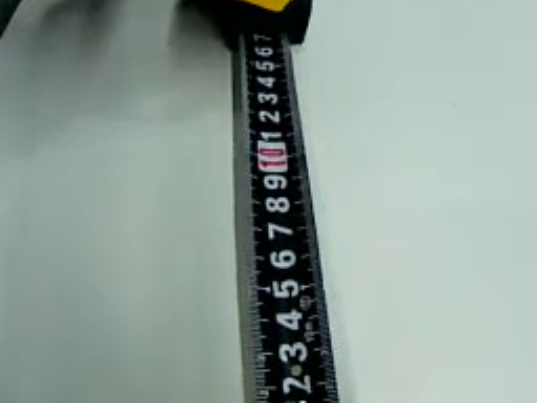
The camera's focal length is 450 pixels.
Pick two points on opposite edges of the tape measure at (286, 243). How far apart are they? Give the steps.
True size ≈ 2.3 cm
Edge pixels: (242, 250), (315, 240)
Size in the image = √((315 − 242)² + (250 − 240)²) = 74 px
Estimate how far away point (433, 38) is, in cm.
20.6
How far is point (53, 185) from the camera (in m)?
0.168
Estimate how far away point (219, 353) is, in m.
0.138
